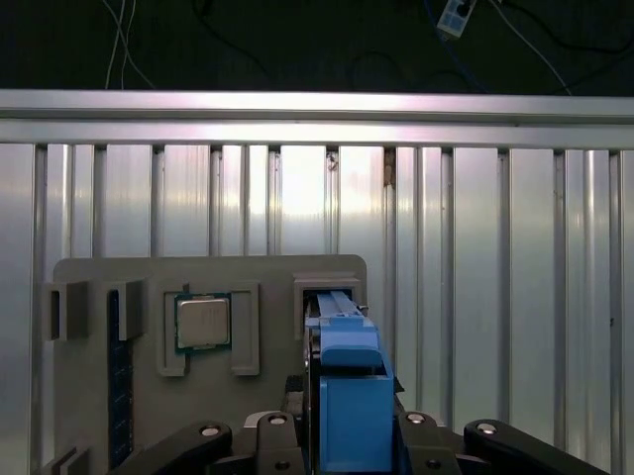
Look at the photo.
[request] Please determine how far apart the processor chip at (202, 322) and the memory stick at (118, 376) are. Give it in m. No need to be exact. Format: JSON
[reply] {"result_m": 0.06}
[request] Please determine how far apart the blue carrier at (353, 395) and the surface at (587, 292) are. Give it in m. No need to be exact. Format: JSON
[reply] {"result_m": 0.24}
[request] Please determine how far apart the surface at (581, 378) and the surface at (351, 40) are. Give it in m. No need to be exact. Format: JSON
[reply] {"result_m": 1.07}
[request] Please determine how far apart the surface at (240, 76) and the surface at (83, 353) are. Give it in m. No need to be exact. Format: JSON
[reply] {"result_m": 1.01}
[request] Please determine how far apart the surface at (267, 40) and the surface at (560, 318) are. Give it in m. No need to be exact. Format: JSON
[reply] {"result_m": 1.08}
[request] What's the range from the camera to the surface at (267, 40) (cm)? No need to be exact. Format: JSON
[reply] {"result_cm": 110}
